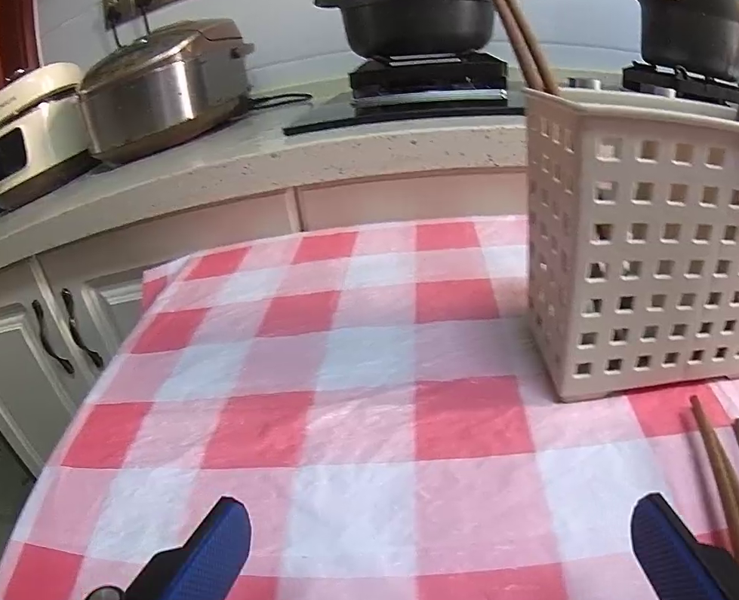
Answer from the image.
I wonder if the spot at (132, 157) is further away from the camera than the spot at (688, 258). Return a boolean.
True
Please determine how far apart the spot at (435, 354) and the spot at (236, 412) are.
12.1 centimeters
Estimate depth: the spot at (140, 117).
60.8 centimeters
